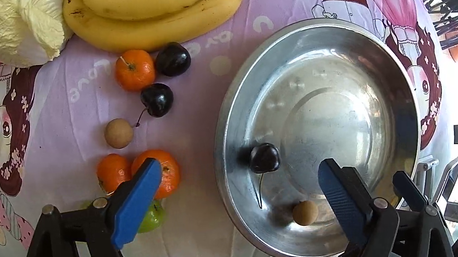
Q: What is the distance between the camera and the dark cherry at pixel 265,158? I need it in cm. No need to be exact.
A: 16 cm
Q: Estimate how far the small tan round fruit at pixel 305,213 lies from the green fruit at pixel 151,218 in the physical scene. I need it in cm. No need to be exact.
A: 13 cm
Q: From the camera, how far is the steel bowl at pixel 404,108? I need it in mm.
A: 183 mm
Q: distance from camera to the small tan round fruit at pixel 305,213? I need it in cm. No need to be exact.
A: 16 cm
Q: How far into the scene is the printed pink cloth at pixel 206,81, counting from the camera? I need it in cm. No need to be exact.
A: 18 cm
